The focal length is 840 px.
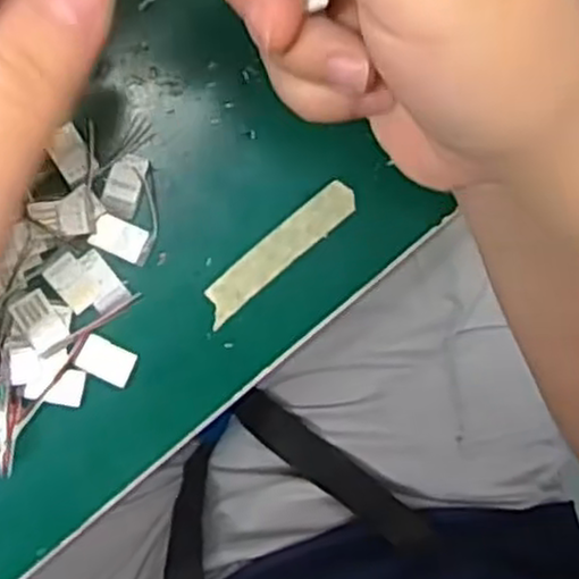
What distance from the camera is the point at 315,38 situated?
8.48 inches

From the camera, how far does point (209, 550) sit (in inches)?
19.02

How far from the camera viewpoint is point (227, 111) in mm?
280

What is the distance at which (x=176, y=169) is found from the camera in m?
0.278

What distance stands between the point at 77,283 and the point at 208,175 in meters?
0.056

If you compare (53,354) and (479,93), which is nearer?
(479,93)

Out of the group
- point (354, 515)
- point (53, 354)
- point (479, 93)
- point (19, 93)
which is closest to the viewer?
point (19, 93)

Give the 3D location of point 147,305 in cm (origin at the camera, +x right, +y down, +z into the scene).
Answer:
(-4.7, 0.5, 27.9)

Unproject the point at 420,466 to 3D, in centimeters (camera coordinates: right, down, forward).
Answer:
(7.5, 10.2, 49.2)

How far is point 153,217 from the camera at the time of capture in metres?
0.278

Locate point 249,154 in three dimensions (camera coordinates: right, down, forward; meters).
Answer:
(-0.014, -0.045, 0.282)

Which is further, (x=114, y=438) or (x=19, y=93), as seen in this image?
(x=114, y=438)

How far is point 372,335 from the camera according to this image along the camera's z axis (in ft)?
1.614

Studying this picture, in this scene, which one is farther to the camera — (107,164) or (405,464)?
(405,464)

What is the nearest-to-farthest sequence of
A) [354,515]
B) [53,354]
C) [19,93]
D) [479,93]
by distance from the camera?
[19,93], [479,93], [53,354], [354,515]

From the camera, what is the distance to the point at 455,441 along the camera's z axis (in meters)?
0.487

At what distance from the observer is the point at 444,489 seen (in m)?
0.492

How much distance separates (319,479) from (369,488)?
0.095ft

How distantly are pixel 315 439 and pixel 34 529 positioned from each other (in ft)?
0.802

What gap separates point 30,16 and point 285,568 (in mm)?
355

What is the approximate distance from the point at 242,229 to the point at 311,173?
3.1 centimetres

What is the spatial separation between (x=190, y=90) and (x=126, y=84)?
2.1 centimetres

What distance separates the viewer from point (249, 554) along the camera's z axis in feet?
1.566
